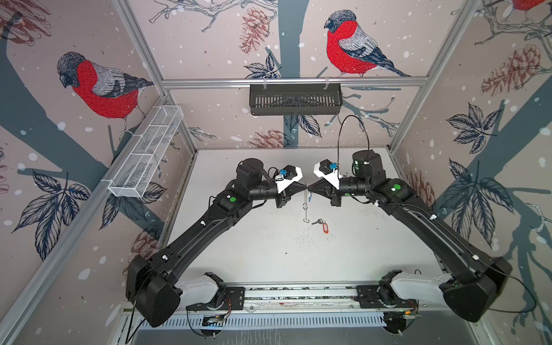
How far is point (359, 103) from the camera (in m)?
1.07
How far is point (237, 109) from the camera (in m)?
1.11
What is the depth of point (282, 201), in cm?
59.6
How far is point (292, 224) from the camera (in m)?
0.94
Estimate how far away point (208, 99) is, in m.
1.06
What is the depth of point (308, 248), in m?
0.87
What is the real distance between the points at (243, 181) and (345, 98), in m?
0.76
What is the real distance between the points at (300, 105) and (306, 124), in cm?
13.6
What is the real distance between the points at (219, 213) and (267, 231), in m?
0.45
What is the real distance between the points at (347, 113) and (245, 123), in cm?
55.6
